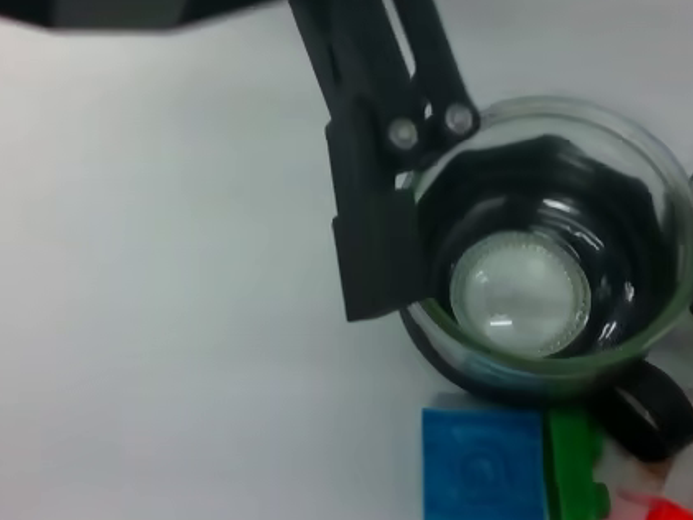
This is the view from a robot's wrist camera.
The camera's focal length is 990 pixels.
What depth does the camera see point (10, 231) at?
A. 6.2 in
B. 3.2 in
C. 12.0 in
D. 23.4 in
C. 12.0 in
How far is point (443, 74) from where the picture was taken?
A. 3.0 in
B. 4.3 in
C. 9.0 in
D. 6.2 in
D. 6.2 in
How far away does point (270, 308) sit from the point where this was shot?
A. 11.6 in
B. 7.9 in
A. 11.6 in
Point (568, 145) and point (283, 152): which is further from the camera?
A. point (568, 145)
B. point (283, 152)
B. point (283, 152)
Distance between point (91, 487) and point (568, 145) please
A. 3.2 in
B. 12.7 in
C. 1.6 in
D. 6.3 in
D. 6.3 in
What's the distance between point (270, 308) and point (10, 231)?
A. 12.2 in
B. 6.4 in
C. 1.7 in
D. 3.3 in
D. 3.3 in
